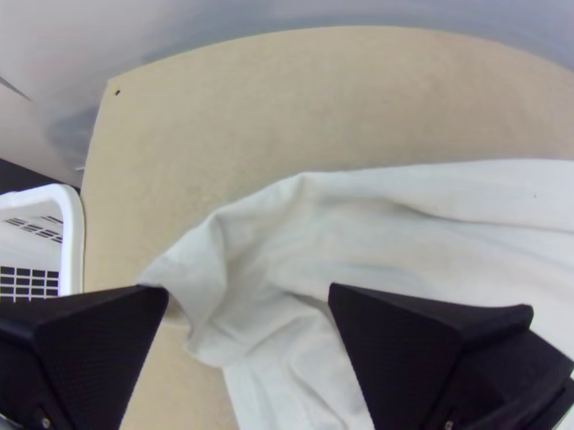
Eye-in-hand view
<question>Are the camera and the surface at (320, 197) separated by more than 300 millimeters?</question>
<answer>no</answer>
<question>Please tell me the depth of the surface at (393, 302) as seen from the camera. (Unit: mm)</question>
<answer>73</answer>
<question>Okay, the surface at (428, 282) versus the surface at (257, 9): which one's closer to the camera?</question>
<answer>surface at (428, 282)</answer>
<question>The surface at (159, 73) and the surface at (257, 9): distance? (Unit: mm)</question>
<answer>171</answer>
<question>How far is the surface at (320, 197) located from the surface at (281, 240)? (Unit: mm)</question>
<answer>34</answer>
